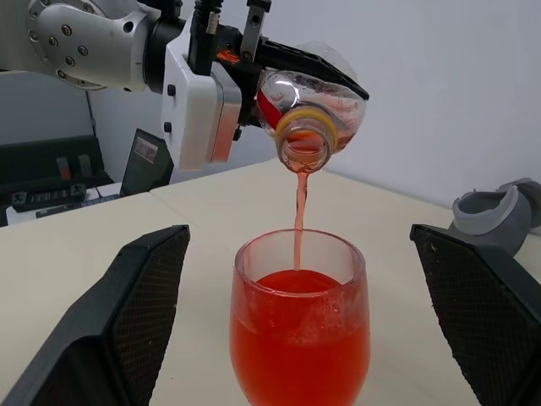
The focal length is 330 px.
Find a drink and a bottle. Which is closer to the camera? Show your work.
Drink: at (293, 359), depth ≈ 14.6 cm
Bottle: at (313, 116), depth ≈ 17.4 cm
Compare the depths: 14.6 < 17.4
Answer: drink
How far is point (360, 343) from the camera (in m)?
0.16
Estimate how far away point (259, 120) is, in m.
0.20
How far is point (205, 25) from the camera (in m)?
0.15
